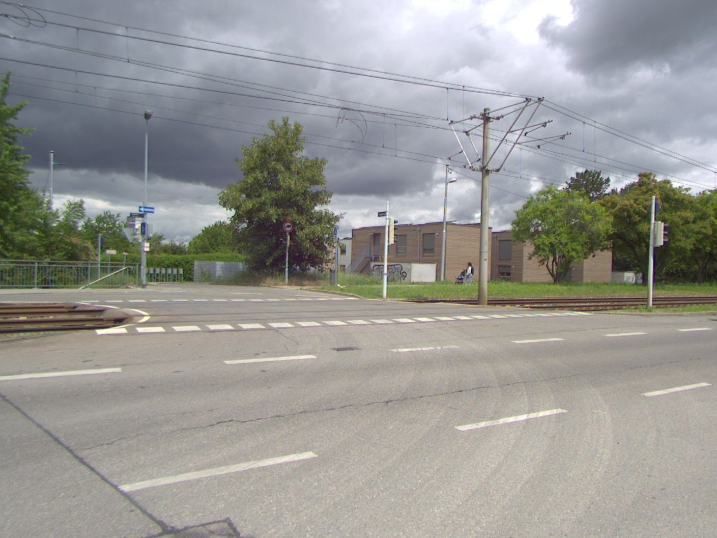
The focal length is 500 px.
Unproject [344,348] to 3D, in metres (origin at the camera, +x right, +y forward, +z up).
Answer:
(-0.25, 8.69, -1.33)

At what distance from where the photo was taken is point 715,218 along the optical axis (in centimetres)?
4163

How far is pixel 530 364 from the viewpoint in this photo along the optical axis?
310 inches

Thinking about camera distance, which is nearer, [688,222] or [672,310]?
[672,310]

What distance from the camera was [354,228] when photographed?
61.0 m

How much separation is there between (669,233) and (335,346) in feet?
125

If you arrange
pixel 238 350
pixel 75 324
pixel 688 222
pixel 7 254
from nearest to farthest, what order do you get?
pixel 238 350 → pixel 75 324 → pixel 7 254 → pixel 688 222

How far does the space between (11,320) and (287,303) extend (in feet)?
22.7

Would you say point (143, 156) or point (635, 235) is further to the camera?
point (635, 235)

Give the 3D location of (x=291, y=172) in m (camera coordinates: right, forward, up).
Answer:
(-3.82, 28.18, 5.25)

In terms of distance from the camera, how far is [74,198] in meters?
25.1

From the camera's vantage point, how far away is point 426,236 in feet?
168

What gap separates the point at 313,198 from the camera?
1273 inches

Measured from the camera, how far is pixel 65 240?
82.2 feet

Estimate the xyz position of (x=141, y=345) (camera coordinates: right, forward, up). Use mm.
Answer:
(-3564, 8126, -1205)

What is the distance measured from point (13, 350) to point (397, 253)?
4823cm

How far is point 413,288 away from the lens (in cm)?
2393

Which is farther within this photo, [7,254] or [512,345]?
[7,254]

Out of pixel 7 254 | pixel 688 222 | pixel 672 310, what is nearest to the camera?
pixel 672 310

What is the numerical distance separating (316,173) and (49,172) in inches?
740

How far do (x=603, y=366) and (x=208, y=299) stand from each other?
11.7 m

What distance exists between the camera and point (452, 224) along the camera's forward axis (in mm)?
49837

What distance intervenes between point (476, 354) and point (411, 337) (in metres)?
1.91
